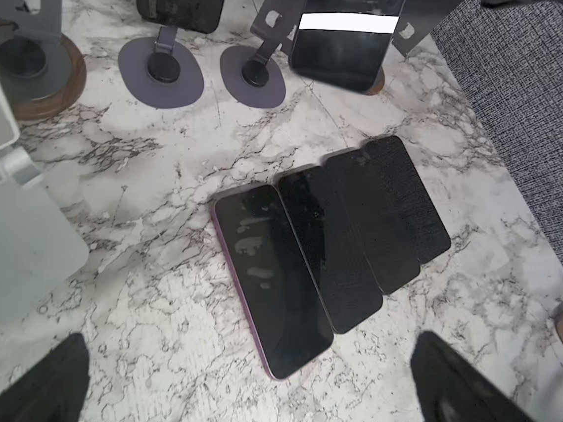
Treating the image as a 2D array with row 0 at the bottom, is the purple-edged phone at pixel (286, 316) in a lower-numbered row than the dark phone at pixel (322, 223)?
Yes

If the dark phone at pixel (322, 223) slid a bit leftward in the camera's view, would the room between it and the gripper become smaller or larger?
Smaller

